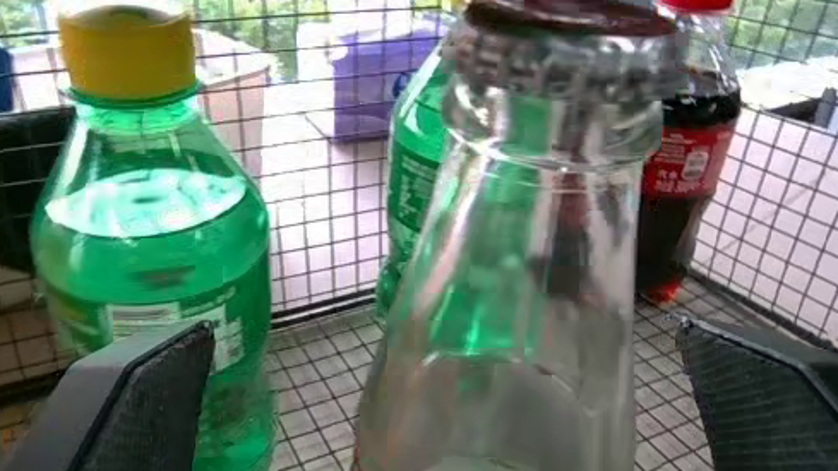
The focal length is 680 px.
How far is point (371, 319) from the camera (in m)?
0.34
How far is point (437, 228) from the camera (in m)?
0.10
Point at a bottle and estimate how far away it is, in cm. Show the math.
Pixel: (149, 232)
Opposite edges: (46, 300), (266, 213)
Apparent size = √((266 − 46)² + (300 − 213)²) = 237 px
Real size ≈ 6.3 cm
Distance from the camera = focal length × real size ÷ apparent size = 680 × 6.3 ÷ 237 = 18.1 cm
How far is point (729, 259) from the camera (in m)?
0.40
